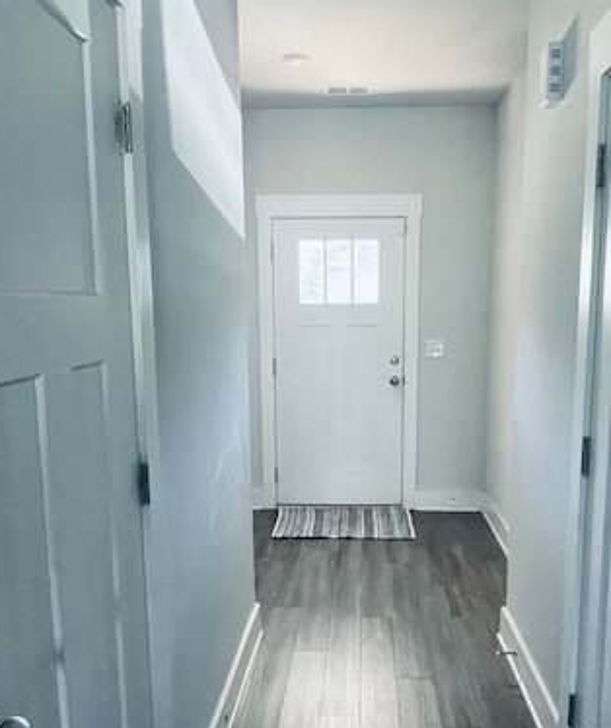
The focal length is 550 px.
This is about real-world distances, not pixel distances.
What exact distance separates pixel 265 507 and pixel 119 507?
2.78m

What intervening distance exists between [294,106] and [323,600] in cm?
282

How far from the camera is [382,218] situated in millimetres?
3429

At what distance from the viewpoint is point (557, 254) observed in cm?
173

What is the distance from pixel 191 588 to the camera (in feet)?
5.00

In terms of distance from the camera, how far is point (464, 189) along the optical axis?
337 cm

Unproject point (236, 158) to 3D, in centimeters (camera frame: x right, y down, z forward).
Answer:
(-25, -77, 197)

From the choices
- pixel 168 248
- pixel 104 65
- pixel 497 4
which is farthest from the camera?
pixel 497 4

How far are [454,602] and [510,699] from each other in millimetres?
648

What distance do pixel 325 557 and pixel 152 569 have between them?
79.6 inches

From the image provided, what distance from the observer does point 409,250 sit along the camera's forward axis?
345 centimetres

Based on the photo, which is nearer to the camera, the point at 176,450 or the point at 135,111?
the point at 135,111

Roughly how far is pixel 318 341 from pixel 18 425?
2.89 meters

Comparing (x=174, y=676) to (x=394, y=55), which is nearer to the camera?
(x=174, y=676)

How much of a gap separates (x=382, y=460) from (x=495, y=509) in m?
0.77

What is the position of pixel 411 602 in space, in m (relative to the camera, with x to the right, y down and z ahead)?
(0.51, 1.09, 2.64)

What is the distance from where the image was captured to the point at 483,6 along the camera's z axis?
2145 millimetres

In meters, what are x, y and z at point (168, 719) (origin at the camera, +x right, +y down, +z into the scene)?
(-0.30, 0.77, 1.30)

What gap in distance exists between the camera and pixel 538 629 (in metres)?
1.90

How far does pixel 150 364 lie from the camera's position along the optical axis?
1.18 metres

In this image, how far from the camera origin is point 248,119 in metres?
3.38

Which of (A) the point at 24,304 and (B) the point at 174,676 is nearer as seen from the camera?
(A) the point at 24,304

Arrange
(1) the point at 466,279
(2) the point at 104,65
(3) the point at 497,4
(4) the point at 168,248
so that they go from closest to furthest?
(2) the point at 104,65 < (4) the point at 168,248 < (3) the point at 497,4 < (1) the point at 466,279
